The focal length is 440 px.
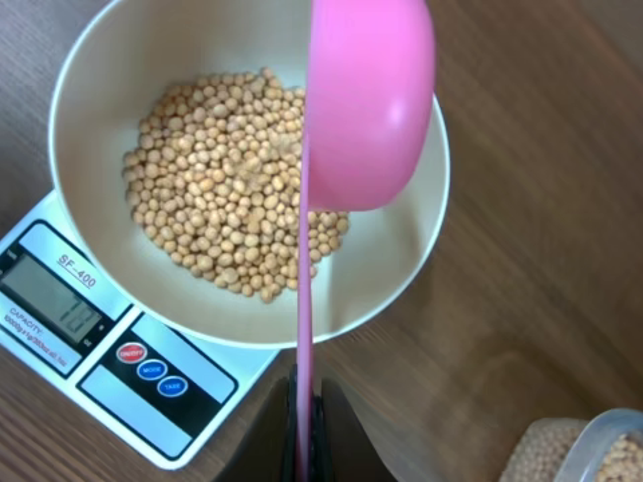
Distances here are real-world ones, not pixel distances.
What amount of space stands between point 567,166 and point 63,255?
0.372 meters

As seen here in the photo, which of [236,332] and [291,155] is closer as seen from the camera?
[236,332]

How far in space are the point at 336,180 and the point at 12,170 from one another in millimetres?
217

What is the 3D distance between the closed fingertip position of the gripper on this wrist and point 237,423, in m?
0.185

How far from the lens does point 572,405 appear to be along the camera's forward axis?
13.08 inches

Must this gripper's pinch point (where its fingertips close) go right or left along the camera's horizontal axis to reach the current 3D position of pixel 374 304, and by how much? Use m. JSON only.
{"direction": "right", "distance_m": 0.026}

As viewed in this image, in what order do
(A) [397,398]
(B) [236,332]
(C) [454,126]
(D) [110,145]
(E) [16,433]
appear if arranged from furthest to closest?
(C) [454,126]
(A) [397,398]
(E) [16,433]
(D) [110,145]
(B) [236,332]

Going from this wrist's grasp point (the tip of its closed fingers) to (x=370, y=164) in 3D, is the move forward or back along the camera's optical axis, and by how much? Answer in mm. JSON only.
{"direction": "forward", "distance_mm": 23}

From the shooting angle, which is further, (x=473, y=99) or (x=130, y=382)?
(x=473, y=99)

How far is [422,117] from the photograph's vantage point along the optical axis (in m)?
0.115

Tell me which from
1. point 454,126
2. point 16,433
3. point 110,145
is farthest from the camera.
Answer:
point 454,126

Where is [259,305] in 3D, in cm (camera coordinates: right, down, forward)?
(-3.1, 3.3, 21.8)

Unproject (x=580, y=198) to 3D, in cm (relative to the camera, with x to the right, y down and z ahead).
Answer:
(21.3, -3.5, 36.2)

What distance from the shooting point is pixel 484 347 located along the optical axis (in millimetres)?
316

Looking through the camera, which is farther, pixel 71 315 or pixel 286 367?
pixel 286 367

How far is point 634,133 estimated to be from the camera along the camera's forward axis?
39.1 centimetres

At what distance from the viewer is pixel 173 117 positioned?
21.8 cm

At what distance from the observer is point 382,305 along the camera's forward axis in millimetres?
185

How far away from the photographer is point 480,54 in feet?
1.152

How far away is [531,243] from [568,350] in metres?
0.087

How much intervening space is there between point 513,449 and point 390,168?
0.281 m

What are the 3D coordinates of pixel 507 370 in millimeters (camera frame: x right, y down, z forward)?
(135, 94, 319)

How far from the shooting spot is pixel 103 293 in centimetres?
22.8

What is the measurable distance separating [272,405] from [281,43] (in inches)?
7.77

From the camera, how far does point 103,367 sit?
227 millimetres

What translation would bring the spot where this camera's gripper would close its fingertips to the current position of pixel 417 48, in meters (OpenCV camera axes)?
(0.028, -0.083, 0.015)

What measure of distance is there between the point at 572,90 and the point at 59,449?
456 millimetres
